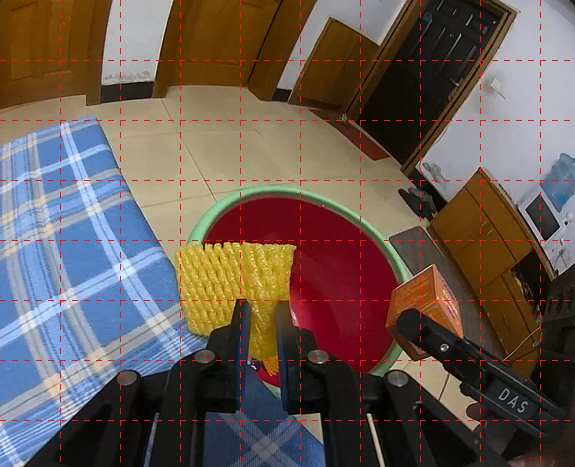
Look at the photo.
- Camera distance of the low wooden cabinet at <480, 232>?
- 127.4 centimetres
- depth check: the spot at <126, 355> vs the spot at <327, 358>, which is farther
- the spot at <126, 355>
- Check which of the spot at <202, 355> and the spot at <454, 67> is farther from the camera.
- the spot at <454, 67>
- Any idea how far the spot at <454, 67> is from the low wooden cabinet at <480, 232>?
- 152.8 centimetres
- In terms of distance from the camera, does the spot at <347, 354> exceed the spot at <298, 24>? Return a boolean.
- false
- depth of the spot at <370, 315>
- 30.8 centimetres
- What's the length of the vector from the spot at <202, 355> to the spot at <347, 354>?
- 27.9 centimetres
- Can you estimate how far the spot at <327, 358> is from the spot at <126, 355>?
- 12.4 centimetres
